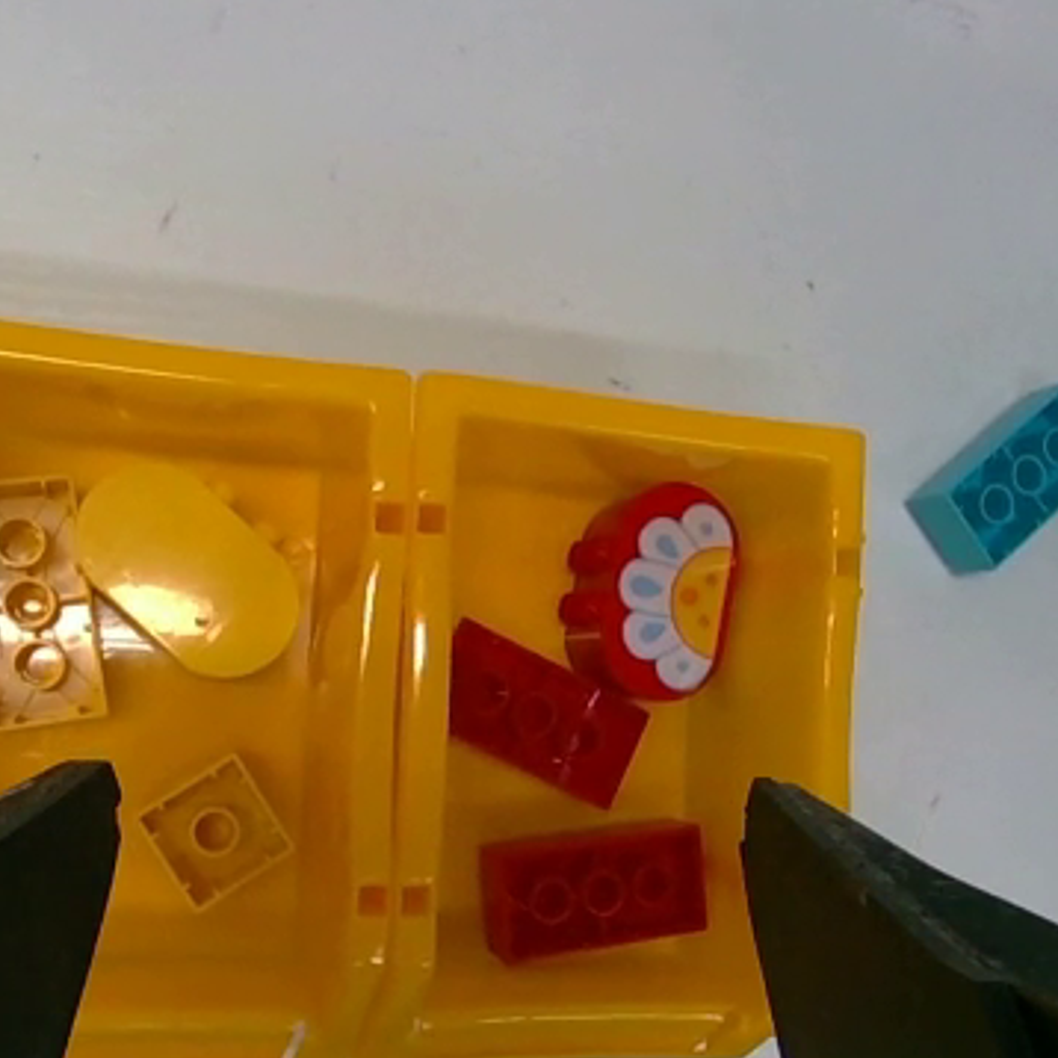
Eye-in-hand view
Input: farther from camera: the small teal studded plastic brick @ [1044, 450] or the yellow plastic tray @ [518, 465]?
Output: The small teal studded plastic brick
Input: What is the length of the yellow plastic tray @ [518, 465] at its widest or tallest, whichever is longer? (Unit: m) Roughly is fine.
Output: 0.18m
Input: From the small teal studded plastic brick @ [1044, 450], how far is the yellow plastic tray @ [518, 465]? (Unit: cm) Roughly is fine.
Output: 19cm
